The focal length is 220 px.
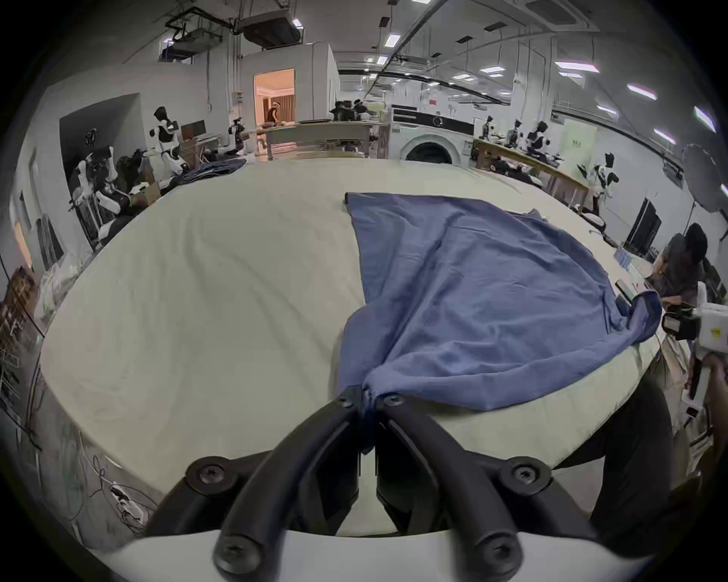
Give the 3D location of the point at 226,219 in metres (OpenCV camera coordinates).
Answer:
(-0.278, -0.145, 0.366)

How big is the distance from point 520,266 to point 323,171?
2.094 ft

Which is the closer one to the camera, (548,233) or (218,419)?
(218,419)

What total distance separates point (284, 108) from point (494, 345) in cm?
668.4

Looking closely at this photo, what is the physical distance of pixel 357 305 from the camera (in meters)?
0.23

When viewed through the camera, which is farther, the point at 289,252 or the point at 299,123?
the point at 299,123

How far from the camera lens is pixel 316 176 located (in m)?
0.59

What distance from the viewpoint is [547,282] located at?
0.27 metres

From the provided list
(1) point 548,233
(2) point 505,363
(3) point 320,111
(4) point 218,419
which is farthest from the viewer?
(3) point 320,111

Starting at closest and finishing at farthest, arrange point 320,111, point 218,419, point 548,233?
point 218,419 < point 548,233 < point 320,111

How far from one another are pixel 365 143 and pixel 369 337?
1641 mm

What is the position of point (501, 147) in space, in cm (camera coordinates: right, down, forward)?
(97.5, -102.3, 110.9)

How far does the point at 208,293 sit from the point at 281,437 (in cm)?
19.6

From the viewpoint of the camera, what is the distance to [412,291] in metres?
0.24

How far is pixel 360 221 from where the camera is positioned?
1.163ft

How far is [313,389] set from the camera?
0.16 metres

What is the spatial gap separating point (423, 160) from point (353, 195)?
1196mm

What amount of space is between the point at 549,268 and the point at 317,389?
41.2cm

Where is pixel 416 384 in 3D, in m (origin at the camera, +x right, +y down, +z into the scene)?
(0.033, 0.060, 0.128)

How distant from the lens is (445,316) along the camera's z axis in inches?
8.52

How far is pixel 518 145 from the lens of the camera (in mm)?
3363

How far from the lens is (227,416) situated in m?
0.14

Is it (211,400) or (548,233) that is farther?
(548,233)
